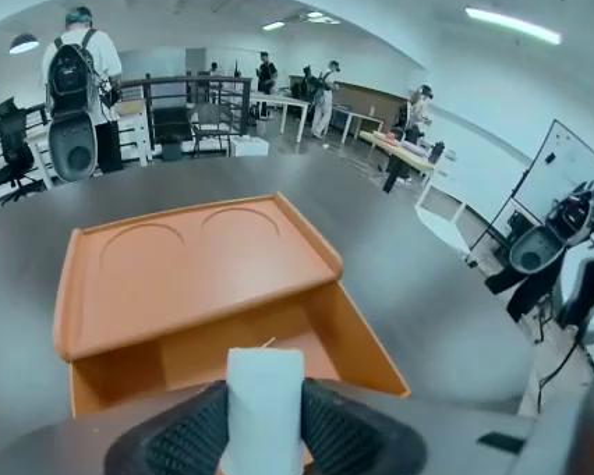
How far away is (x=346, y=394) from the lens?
0.079m

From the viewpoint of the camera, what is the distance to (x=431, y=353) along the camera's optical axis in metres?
0.245

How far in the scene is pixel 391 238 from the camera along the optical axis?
43.5 cm

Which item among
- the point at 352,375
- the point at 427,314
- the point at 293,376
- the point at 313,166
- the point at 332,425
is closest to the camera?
the point at 332,425

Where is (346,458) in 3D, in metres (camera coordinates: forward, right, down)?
(0.058, 0.025, 0.088)

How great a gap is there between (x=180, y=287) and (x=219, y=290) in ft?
0.112

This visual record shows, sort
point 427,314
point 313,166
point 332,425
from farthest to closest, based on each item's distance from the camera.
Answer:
point 313,166 → point 427,314 → point 332,425

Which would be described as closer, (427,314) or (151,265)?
(151,265)

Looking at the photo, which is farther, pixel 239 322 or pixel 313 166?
pixel 313 166

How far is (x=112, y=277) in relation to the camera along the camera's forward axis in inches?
5.47

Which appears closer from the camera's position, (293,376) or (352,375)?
(293,376)

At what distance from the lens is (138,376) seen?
129mm

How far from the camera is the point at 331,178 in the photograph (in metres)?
0.607

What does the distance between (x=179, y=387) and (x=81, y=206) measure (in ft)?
1.385

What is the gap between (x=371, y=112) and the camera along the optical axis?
479.0 cm

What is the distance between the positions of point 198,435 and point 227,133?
2.954 metres

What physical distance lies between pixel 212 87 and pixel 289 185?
3.014m

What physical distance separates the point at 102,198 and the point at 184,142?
8.508ft

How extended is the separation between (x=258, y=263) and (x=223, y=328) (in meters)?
0.078

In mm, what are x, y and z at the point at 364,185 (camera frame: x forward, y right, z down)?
(633, 200, -154)

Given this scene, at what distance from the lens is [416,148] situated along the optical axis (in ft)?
6.046

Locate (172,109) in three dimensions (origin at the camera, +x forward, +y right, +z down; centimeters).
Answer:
(215.9, -141.2, -163.0)

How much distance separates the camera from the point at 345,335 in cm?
19.5
